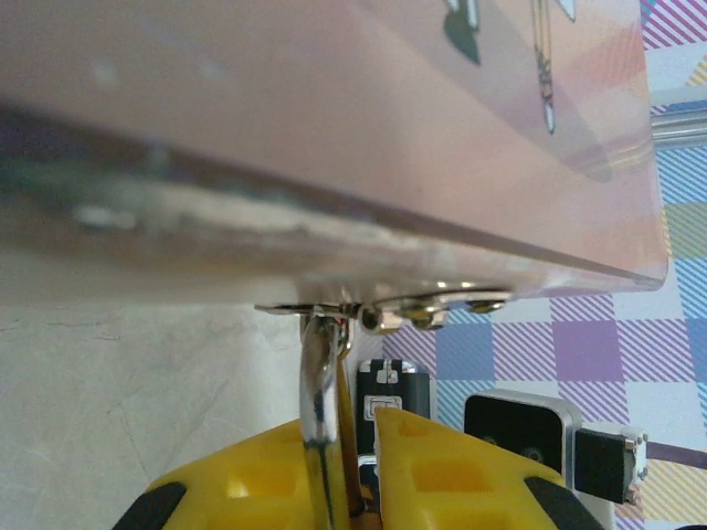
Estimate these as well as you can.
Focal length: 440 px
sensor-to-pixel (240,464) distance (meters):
0.07
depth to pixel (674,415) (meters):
0.59
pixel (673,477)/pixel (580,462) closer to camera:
pixel (580,462)
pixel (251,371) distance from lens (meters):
0.25
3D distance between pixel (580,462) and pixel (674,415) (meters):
0.57
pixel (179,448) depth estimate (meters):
0.19
